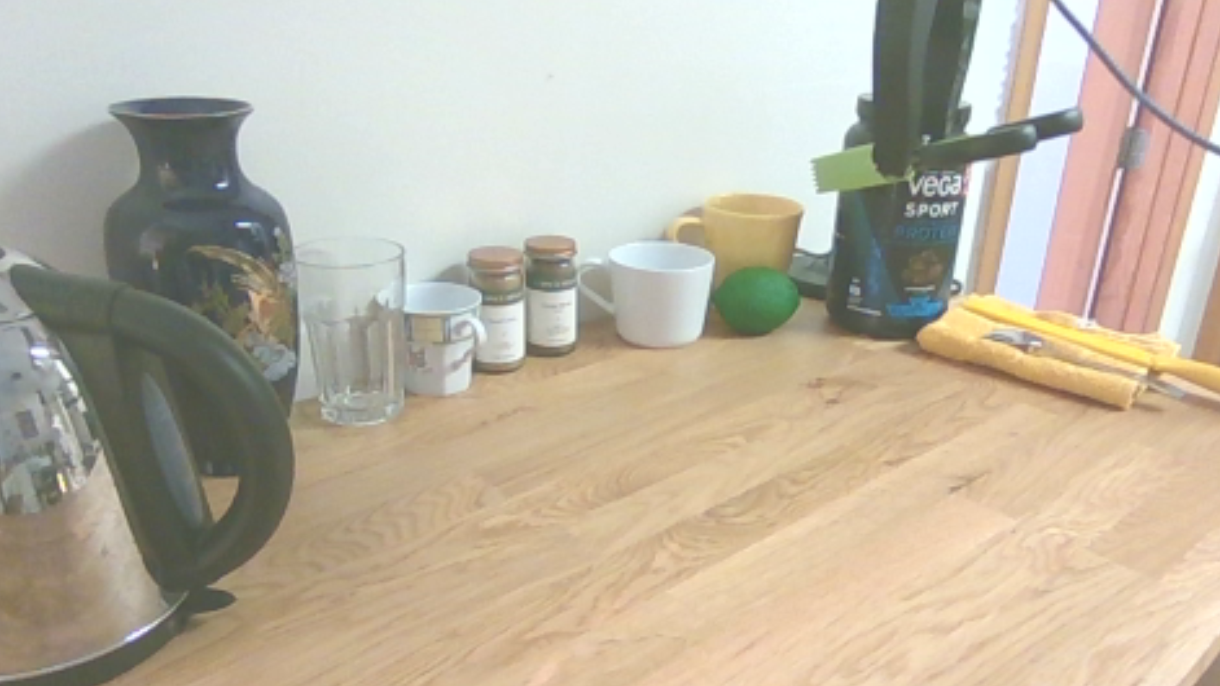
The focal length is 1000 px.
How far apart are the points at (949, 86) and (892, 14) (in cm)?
5.4
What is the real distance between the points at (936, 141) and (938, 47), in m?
0.046
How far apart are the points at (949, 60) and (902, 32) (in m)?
0.039
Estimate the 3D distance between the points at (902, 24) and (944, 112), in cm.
5.7
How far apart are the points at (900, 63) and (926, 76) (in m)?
0.015
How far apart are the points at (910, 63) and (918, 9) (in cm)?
2.6
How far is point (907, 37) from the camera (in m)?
0.483
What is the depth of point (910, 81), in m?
0.493
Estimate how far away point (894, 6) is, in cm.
48.1
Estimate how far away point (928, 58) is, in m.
0.492
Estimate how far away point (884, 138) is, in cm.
51.8
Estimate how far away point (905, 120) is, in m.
0.504
